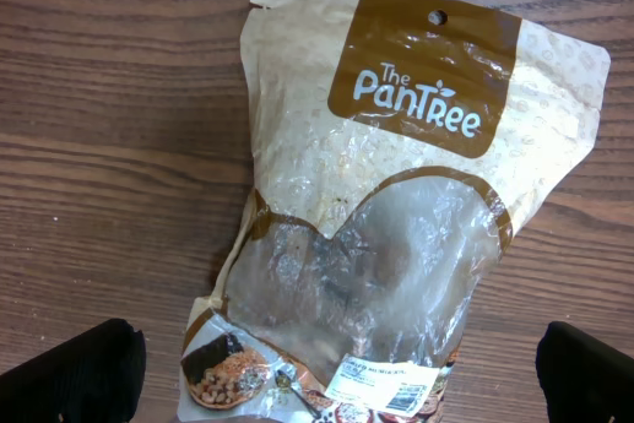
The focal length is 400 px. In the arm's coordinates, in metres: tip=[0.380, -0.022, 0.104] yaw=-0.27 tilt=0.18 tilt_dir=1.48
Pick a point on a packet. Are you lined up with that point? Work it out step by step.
Packet: pixel (426, 99)
Where the gripper would land: (333, 233)
Error right in the picture ≈ 0.037 m
Error up in the picture ≈ 0.055 m
Picture right, in the arm's axes = (cos(yaw), sin(yaw)) = (cos(-0.27), sin(-0.27)) = (0.964, -0.267)
Picture up, in the arm's axes = (-sin(yaw), cos(yaw)) = (0.267, 0.964)
Move = error right · picture right + error up · picture up = 0.037 · (0.964, -0.267) + 0.055 · (0.267, 0.964) = (0.050, 0.043) m
Goal = tip + move = (0.380, -0.022) + (0.050, 0.043) = (0.430, 0.021) m
Distance to move = √(0.050² + 0.043²) = 0.066 m
Lined up (within 0.02 m)? 0.066 ≥ 0.02, so no
